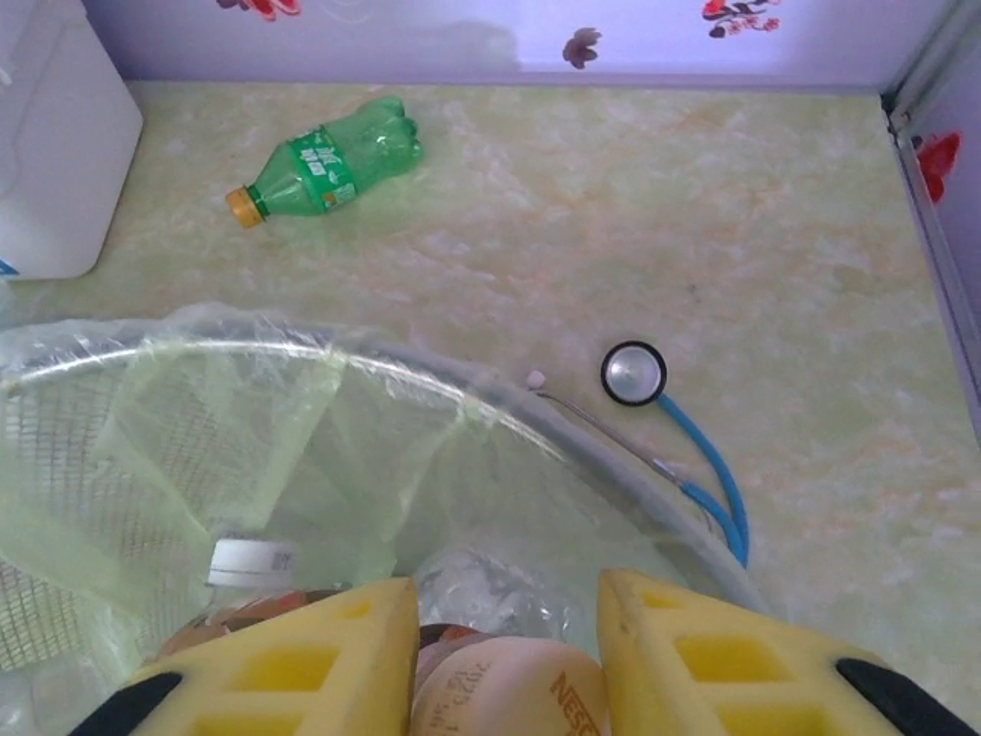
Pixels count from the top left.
If the brown Nescafe bottle @ [514, 698] were stacked directly on top of the blue tube @ [718, 460], which way would the brown Nescafe bottle @ [514, 698] have to shift sideways in the image: left or right?
1: right 2: left
Answer:
1
If a person has spotted the blue tube @ [718, 460], is looking leftward in the picture the right advice for finding the brown Nescafe bottle @ [514, 698]?
1: no 2: yes
Answer:
2
In a depth image where larger numbers mean farther from the camera, which would have the smaller value, the brown Nescafe bottle @ [514, 698] or the blue tube @ [718, 460]?
1: the brown Nescafe bottle 2: the blue tube
Answer:
1
Suppose the blue tube @ [718, 460] were placed in the brown Nescafe bottle @ [514, 698]'s spot. Would it appear smaller in the camera image than it does now?
1: no 2: yes
Answer:
1
